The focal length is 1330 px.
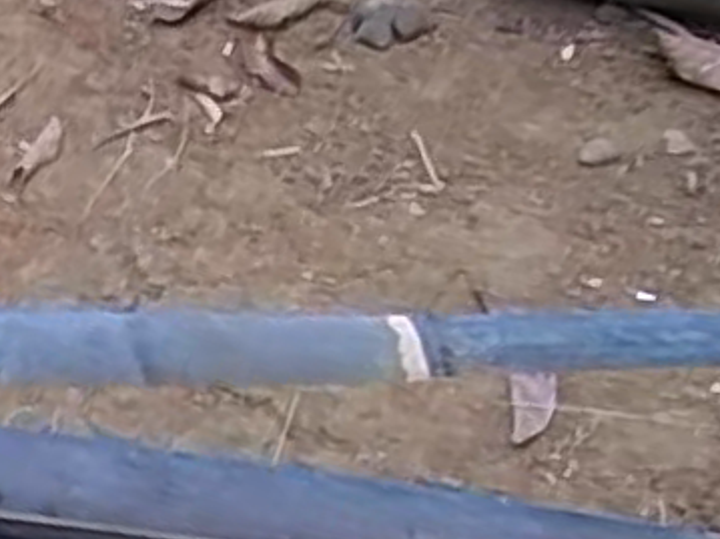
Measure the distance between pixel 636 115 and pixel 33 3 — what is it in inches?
17.51

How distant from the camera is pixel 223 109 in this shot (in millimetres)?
915

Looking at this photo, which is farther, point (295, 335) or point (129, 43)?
point (129, 43)

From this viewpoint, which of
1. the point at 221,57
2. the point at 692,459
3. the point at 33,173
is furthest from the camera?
the point at 221,57

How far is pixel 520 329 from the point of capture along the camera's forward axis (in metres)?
0.51

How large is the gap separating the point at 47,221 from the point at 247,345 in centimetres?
40.5

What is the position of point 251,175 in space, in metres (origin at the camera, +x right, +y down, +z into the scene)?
(-0.071, -0.062, 0.869)

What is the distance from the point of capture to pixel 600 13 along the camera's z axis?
3.128ft

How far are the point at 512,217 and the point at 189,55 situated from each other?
0.28 metres

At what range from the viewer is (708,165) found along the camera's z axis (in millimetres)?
855

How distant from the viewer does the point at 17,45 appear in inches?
37.32

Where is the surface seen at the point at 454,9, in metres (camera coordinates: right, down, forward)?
(0.069, -0.192, 0.977)

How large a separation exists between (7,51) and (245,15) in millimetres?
175

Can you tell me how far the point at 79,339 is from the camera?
43.4 cm

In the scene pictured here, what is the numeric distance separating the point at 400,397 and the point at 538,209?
0.18 meters

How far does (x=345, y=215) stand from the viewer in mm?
832

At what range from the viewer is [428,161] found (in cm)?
87.0

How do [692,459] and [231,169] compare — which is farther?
[231,169]

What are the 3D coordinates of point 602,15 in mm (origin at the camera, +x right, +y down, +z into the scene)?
(173, -182, 953)

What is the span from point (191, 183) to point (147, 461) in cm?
46.0

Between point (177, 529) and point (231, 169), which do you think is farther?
point (231, 169)

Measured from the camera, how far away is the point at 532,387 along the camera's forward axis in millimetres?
717

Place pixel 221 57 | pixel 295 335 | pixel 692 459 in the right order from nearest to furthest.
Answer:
1. pixel 295 335
2. pixel 692 459
3. pixel 221 57
